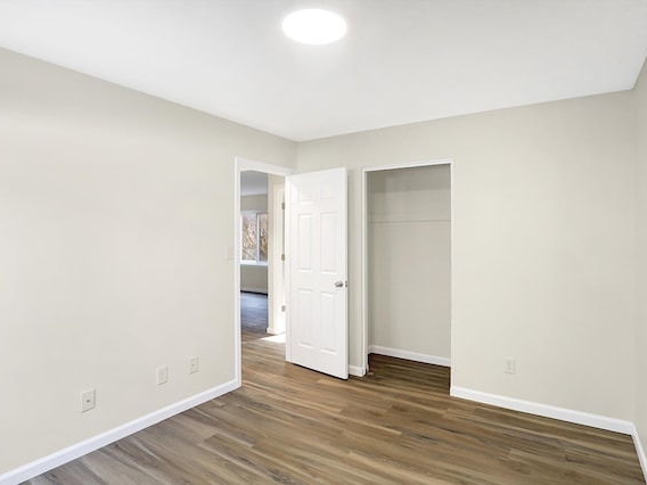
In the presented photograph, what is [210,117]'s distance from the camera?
10.8 ft

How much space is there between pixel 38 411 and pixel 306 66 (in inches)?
102

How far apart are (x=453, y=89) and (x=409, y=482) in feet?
8.29

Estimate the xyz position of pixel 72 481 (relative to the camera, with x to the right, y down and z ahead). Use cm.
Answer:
(-143, 136, 224)

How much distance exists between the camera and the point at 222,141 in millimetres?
3418

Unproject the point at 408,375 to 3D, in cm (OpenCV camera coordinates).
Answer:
(86, 134, 385)

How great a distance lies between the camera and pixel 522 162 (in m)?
2.98

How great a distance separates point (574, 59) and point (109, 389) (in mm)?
3586

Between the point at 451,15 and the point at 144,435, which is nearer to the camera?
the point at 451,15

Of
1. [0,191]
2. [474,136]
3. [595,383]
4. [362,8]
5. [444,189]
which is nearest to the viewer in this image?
[362,8]

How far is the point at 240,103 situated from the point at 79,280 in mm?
1685

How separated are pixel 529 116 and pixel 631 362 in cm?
193

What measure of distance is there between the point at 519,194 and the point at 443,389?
72.7 inches

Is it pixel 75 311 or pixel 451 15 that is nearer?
pixel 451 15

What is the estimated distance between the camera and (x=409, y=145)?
11.6ft

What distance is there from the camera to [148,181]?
286cm

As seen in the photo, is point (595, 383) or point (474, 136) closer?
point (595, 383)

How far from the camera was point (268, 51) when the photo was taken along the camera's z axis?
2154 mm

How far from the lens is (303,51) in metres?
2.14

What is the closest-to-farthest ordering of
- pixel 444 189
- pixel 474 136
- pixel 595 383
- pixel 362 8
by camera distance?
pixel 362 8
pixel 595 383
pixel 474 136
pixel 444 189

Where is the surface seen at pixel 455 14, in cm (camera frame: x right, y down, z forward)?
(61, -105, 175)

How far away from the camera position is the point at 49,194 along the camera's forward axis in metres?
2.35

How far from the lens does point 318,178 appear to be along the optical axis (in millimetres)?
3952
